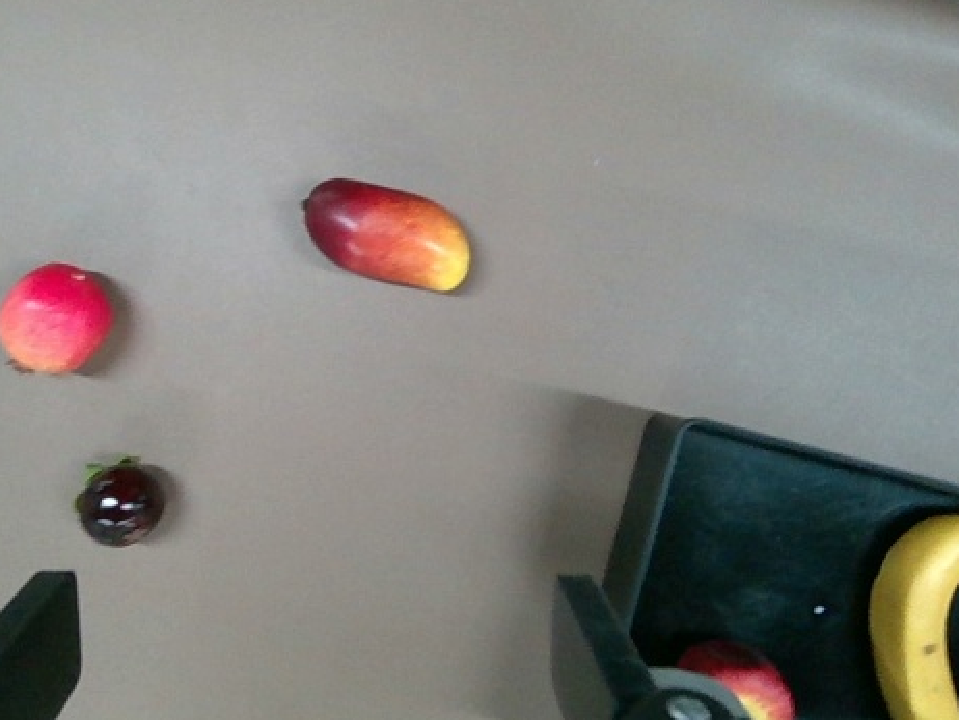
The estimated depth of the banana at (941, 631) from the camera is 52.7cm.
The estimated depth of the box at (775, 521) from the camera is 57.4cm.
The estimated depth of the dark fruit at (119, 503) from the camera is 57.5cm.
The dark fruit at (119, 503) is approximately 6.0cm in width.
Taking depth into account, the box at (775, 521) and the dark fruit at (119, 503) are 47.1cm apart.
